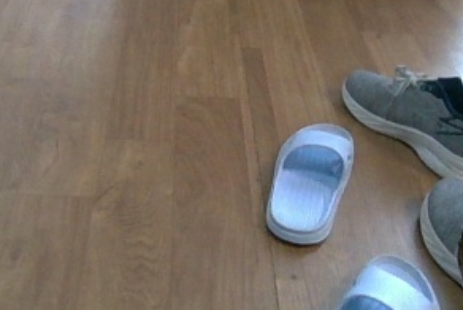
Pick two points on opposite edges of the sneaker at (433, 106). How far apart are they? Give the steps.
Physical span ≈ 11.0 cm
Edges: (409, 143), (452, 78)
Span in the image = sqrt((452 - 409)^2 + (143 - 78)^2) = 78 px
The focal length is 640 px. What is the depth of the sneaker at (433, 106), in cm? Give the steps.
Distance from the camera = focal length * physical span / span in the image = 640 * 11.0 / 78 = 90.3 cm
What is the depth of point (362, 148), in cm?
91.4
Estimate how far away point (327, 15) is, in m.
1.298
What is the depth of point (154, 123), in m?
0.957
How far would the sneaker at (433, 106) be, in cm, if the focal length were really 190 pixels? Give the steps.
Distance from the camera = focal length * physical span / span in the image = 190 * 11.0 / 78 = 26.8 cm
